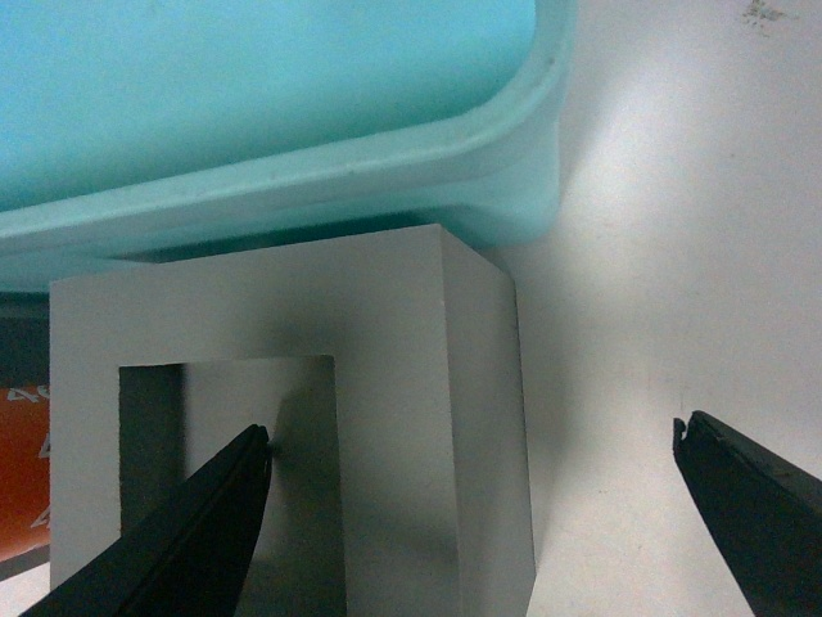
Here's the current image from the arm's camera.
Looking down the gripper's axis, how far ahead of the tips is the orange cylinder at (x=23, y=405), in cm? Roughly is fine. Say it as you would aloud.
Three centimetres

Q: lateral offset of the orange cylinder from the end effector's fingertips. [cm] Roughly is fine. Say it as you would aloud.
Left by eleven centimetres

